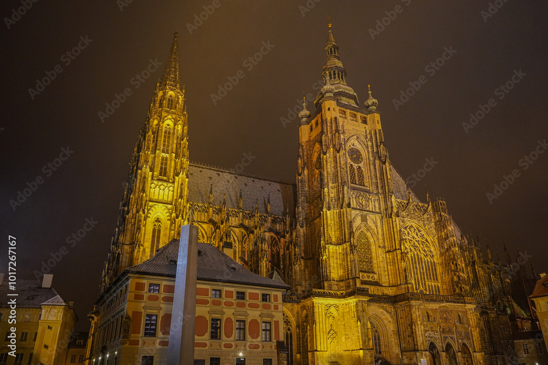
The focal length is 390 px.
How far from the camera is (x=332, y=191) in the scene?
43531 millimetres

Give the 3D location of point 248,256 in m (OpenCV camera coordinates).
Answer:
(-2.84, 8.25, 43.19)

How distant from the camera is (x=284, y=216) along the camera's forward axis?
49500 mm

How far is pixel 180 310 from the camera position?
16281 mm

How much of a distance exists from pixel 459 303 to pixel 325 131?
23.7 meters

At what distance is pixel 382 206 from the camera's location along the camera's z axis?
4519 centimetres

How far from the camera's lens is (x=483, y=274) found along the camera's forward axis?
4903cm

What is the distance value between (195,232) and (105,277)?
1135 inches

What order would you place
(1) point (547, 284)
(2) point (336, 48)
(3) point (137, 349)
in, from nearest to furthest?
1. (3) point (137, 349)
2. (1) point (547, 284)
3. (2) point (336, 48)

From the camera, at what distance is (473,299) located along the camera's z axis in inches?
1642

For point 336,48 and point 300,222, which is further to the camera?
point 336,48

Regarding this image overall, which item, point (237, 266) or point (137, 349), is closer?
point (137, 349)

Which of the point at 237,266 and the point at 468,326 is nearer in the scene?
the point at 237,266

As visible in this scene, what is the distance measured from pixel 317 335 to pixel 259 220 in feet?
49.1

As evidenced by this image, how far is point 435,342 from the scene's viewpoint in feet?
122

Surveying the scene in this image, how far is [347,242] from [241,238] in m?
12.4

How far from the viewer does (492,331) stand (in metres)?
43.4

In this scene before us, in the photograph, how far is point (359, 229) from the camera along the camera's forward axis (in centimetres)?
4294

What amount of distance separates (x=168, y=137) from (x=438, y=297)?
112 feet

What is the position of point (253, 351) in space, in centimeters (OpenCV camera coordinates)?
(-131, 1101, 2527)

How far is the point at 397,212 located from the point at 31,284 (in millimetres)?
43030

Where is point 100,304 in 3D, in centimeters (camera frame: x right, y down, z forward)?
(-1671, 1178, 3731)

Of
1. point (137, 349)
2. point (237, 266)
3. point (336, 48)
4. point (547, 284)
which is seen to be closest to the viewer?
point (137, 349)
